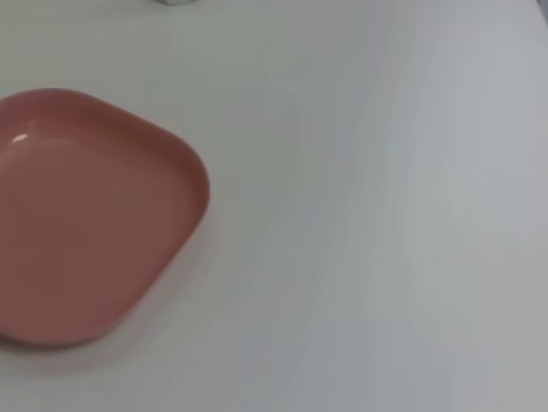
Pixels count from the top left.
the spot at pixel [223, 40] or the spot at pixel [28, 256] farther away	spot at pixel [223, 40]
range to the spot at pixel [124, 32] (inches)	21.2
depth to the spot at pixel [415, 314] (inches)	16.9
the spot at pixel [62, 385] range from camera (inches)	15.8
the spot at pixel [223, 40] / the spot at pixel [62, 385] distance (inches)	9.1
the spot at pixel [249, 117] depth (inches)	19.7
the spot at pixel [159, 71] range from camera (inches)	20.5
